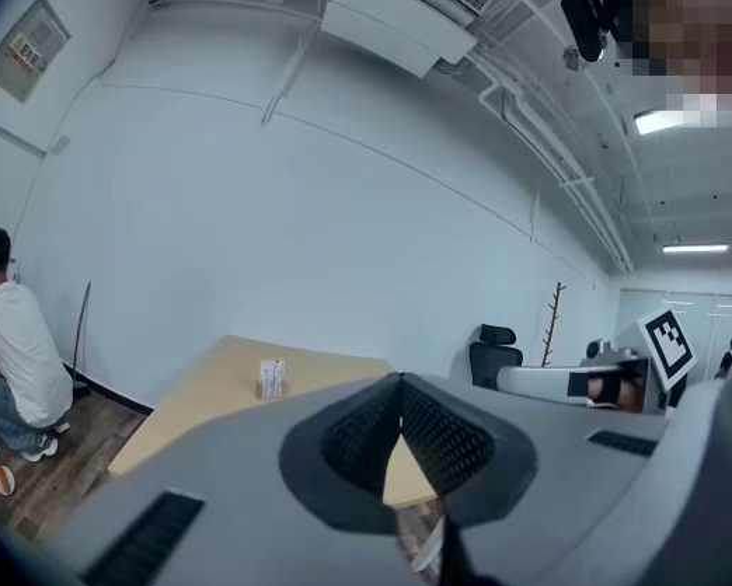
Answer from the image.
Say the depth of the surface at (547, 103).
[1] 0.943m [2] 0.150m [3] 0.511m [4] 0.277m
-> 1
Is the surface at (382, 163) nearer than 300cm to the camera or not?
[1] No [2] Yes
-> 2
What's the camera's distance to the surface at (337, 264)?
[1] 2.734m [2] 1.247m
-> 2
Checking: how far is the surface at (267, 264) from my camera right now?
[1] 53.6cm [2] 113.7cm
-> 2
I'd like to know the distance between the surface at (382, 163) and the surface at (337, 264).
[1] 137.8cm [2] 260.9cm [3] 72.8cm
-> 3
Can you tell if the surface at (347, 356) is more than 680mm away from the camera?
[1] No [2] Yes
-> 2
